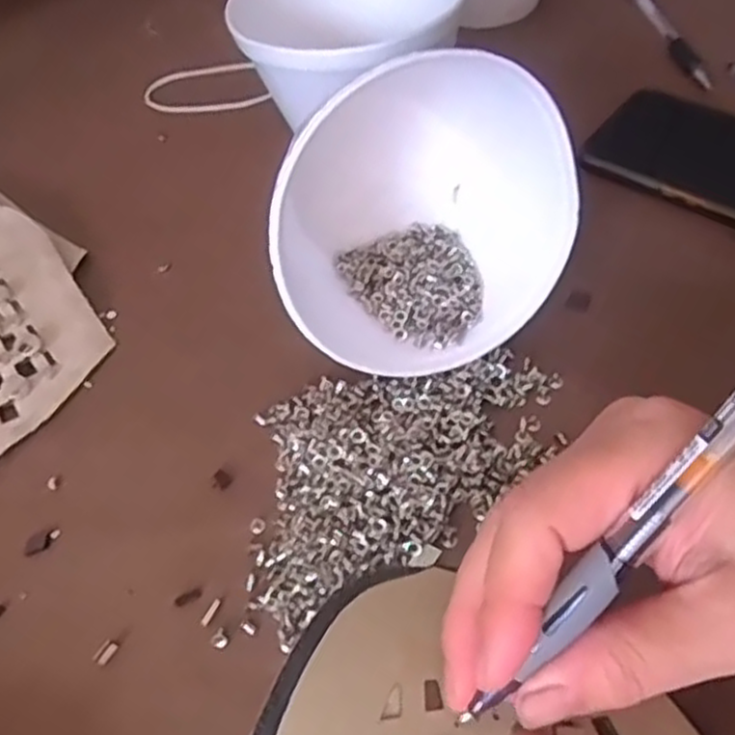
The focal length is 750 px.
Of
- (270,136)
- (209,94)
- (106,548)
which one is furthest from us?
(209,94)

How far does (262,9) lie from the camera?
0.422 meters

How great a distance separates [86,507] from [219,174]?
0.706ft

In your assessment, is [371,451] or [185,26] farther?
[185,26]

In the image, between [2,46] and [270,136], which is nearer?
[270,136]

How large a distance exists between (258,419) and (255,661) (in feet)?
0.335

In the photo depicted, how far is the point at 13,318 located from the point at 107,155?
14.6 centimetres

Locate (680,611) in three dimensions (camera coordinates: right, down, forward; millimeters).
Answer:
(77, 60, 181)

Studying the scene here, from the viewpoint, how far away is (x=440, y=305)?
1.130ft

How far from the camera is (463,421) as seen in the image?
0.317 m

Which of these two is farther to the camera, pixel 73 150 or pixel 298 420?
pixel 73 150

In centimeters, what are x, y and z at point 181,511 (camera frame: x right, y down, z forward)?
(-7.5, 5.9, 31.4)

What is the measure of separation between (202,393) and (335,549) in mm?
106

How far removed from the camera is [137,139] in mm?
485

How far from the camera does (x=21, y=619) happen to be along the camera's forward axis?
294 millimetres

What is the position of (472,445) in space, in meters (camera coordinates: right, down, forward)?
(0.043, 0.032, 0.310)

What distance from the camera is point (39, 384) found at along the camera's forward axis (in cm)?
36.0

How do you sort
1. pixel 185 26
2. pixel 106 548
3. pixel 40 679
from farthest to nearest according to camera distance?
pixel 185 26, pixel 106 548, pixel 40 679

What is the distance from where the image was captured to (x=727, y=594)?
7.06 inches

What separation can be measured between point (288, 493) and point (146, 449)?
0.072 m

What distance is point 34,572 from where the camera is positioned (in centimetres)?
30.6

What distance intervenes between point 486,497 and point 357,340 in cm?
8.5

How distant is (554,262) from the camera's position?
328 mm
